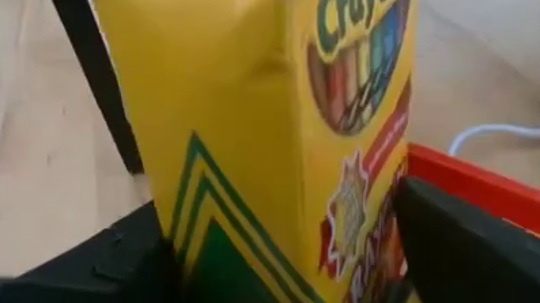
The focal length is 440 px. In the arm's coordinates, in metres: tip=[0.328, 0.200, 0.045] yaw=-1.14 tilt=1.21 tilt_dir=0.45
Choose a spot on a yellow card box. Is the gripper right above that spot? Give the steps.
Yellow card box: at (263, 34)
Where the gripper would land: (313, 192)
Error right in the picture ≈ -0.008 m
Error up in the picture ≈ -0.024 m, ignoring height (the point only appears above the landing spot because of the viewpoint)
Picture right, in the arm's axes = (cos(yaw), sin(yaw)) = (cos(-1.14), sin(-1.14)) = (0.418, -0.909)
Picture up, in the arm's axes = (-sin(yaw), cos(yaw)) = (0.909, 0.418)
Move = error right × picture right + error up × picture up = -0.008 × (0.418, -0.909) + (-0.024) × (0.909, 0.418) = (-0.025, -0.003) m
New position = tip + move = (0.328, 0.200) + (-0.025, -0.003) = (0.303, 0.197) m
Distance to move = √((-0.025)² + (-0.003)²) = 0.025 m
Lined up (within 0.02 m)? 0.025 ≥ 0.02, so no
